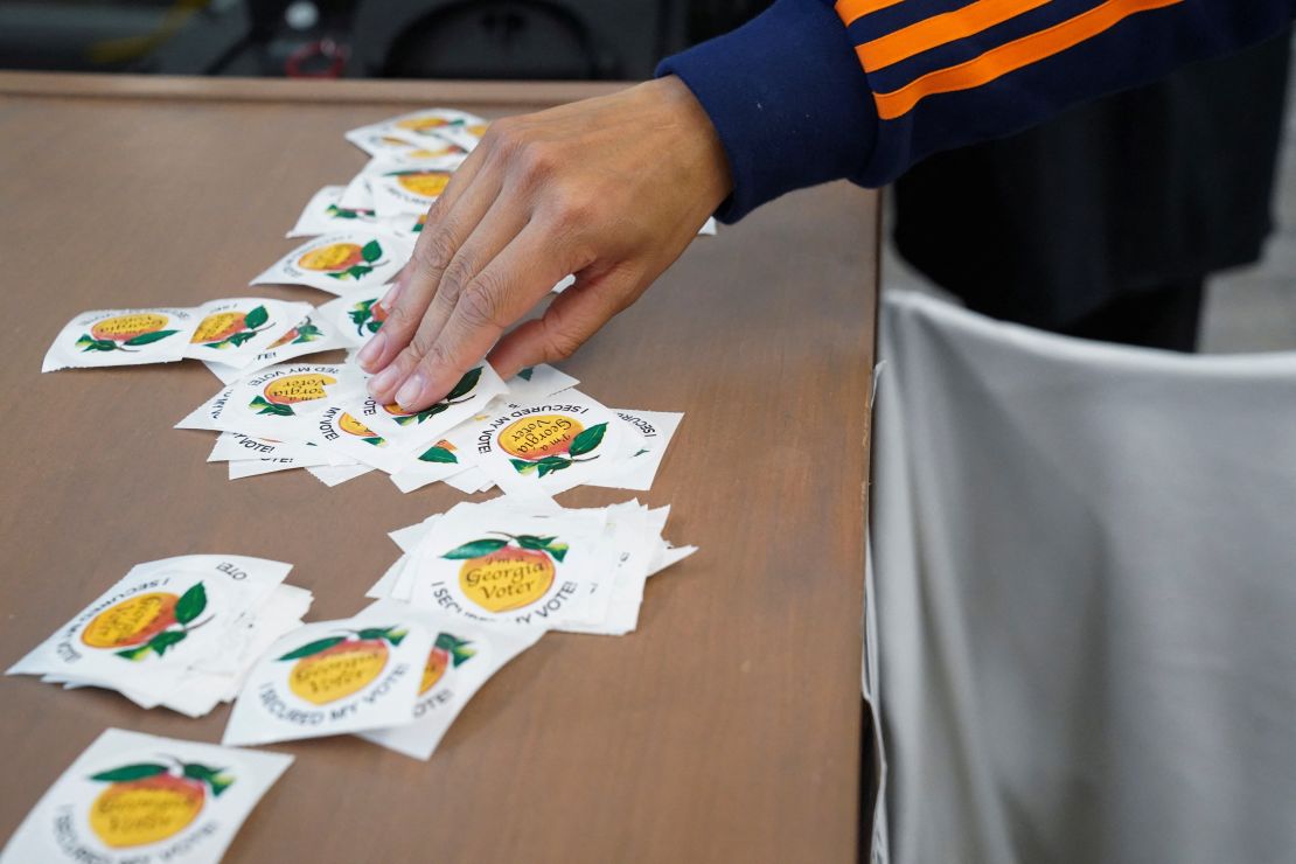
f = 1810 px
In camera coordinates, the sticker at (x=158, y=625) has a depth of 42.1 centimeters.
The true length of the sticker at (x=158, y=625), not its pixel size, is 7.0 centimeters.
